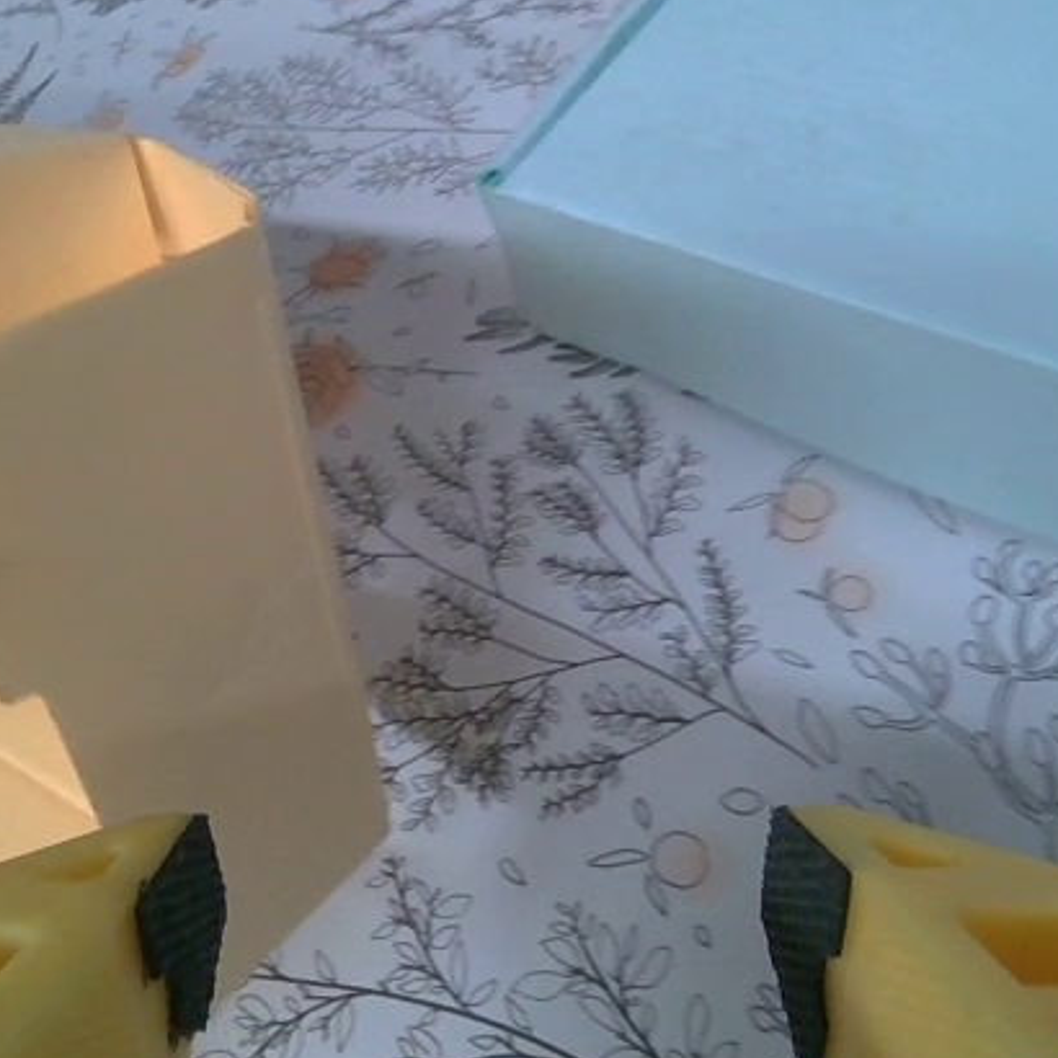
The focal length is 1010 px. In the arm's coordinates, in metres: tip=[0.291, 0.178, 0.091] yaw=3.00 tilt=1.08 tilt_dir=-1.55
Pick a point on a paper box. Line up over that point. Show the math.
Paper box: pixel (925, 189)
Spot straight below the gripper: (637, 985)
Gap right in the image ≈ 0.066 m
Gap up in the image ≈ 0.108 m
Image right, in the arm's axes = (cos(yaw), sin(yaw)) = (cos(3.00), sin(3.00)) = (-0.990, 0.141)
Image up, in the arm's axes = (-sin(yaw), cos(yaw)) = (-0.141, -0.990)
Move = gap right × image right + gap up × image up = 0.066 × (-0.990, 0.141) + 0.108 × (-0.141, -0.990) = (-0.081, -0.098) m
Goal = tip + move = (0.291, 0.178) + (-0.081, -0.098) = (0.210, 0.080) m
Distance to move = √((-0.081)² + (-0.098)²) = 0.127 m
Already lined up (within 0.02 m)? 0.127 ≥ 0.02, so no
